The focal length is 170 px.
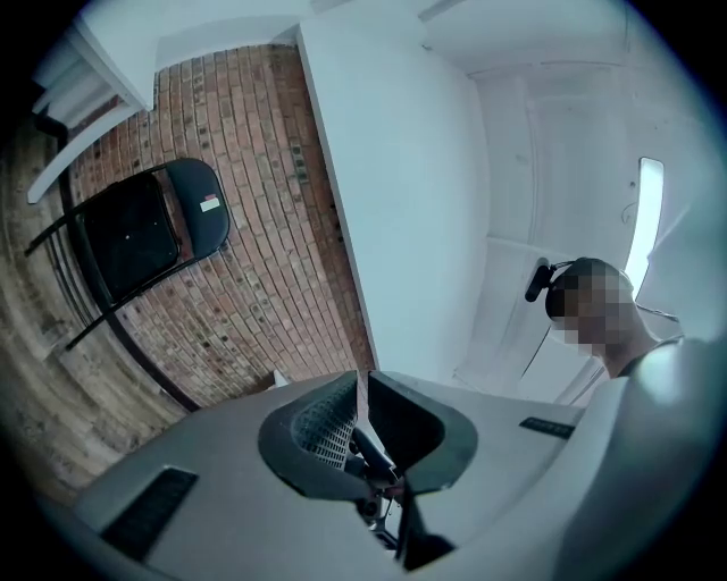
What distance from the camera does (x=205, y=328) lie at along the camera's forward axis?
667 millimetres

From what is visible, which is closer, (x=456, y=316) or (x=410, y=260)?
(x=410, y=260)

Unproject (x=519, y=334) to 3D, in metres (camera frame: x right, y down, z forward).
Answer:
(1.872, 0.573, 1.578)

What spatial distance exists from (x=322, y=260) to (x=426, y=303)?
874mm

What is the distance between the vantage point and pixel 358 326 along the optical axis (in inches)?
46.94

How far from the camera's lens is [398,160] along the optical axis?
2.568ft

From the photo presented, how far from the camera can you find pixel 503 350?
5.968ft

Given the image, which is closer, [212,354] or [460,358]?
[212,354]

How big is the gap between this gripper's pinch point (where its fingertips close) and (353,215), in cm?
77.1

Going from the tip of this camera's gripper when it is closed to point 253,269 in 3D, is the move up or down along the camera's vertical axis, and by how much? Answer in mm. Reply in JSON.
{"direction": "up", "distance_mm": 133}

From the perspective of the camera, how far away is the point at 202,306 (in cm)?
64.1

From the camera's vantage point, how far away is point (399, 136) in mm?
733

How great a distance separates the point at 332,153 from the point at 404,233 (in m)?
0.573

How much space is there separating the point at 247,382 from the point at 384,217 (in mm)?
1275

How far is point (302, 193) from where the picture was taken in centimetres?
74.4

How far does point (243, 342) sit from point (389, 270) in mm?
913

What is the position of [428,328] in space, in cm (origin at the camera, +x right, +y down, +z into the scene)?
(59.8, 38.1, 145.9)

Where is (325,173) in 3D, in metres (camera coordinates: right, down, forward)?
(-0.185, -0.571, 0.763)

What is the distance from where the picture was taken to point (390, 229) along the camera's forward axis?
903 mm

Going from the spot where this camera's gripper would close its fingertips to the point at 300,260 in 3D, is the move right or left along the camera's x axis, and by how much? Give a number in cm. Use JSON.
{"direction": "left", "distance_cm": 32.4}

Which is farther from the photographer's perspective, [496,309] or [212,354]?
[496,309]

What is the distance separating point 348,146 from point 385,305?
0.889m

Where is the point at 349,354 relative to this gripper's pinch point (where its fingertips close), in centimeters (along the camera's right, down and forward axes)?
(-10.5, 46.4, 112.8)

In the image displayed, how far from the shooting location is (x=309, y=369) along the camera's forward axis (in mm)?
1086

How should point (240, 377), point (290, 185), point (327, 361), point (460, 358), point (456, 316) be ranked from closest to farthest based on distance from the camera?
point (290, 185)
point (240, 377)
point (327, 361)
point (456, 316)
point (460, 358)

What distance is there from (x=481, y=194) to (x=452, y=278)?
848 mm

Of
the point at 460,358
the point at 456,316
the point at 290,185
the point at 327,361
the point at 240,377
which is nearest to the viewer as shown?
the point at 290,185
